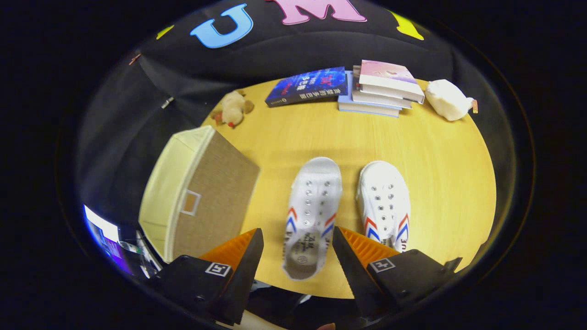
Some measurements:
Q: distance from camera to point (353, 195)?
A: 10.3 inches
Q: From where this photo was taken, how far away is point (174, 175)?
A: 12.1 inches
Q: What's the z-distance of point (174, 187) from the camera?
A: 12.1 inches
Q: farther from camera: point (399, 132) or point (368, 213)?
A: Point (399, 132)
